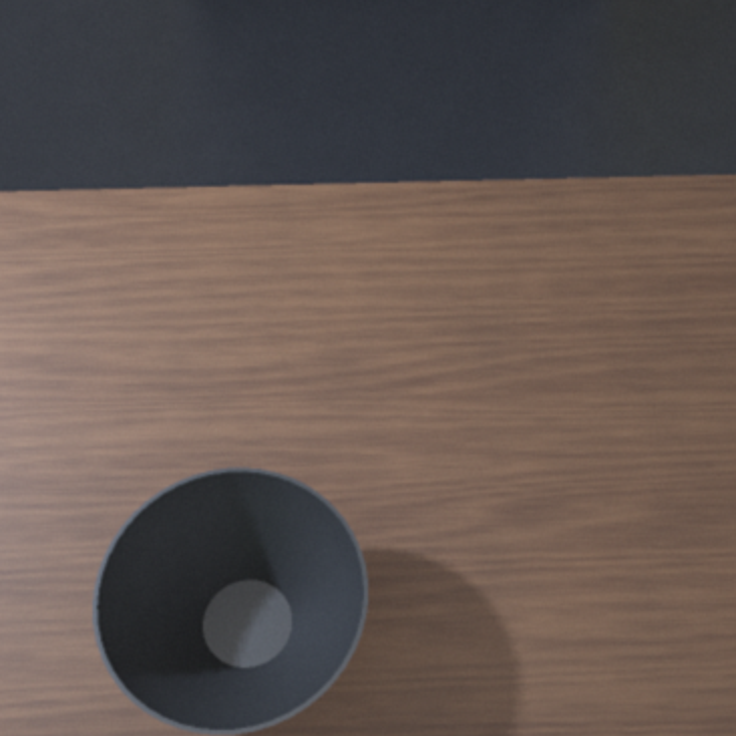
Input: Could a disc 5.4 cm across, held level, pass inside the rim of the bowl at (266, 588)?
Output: yes
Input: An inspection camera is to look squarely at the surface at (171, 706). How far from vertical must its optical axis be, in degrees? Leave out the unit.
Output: 58
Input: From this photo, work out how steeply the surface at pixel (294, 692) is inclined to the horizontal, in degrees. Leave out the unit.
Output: 56
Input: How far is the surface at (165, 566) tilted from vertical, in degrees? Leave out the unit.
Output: 37
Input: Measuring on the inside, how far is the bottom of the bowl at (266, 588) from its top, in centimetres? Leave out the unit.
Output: 4.8
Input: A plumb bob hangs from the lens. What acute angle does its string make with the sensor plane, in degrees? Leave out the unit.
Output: 61
